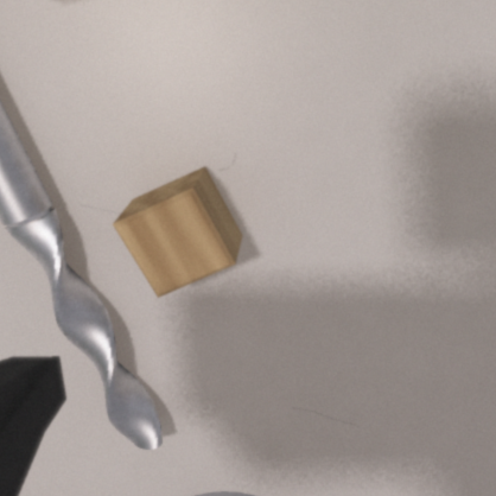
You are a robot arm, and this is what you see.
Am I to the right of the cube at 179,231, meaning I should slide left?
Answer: yes
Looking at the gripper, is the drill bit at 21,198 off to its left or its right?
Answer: left
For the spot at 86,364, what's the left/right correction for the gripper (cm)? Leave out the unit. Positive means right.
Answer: -7.5
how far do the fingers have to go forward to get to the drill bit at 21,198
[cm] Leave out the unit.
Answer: 5.6
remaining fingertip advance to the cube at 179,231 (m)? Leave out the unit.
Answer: 0.048
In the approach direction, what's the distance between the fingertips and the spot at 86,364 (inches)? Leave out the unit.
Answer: 2.7
